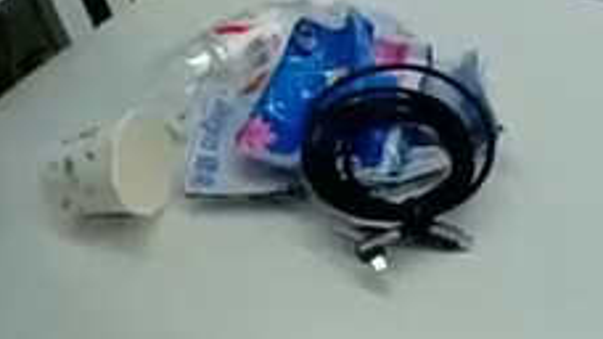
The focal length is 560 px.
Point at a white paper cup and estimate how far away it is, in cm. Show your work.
Location: (115, 170)
Edges: (113, 125), (113, 213)
Apparent span = 213 - 125 = 88 px
Physical span: about 5.5 cm
Distance = focal length * physical span / apparent span = 560 * 5.5 / 88 = 35.0 cm
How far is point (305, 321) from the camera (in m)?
0.276
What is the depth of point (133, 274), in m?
0.327
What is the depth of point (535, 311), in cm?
25.1
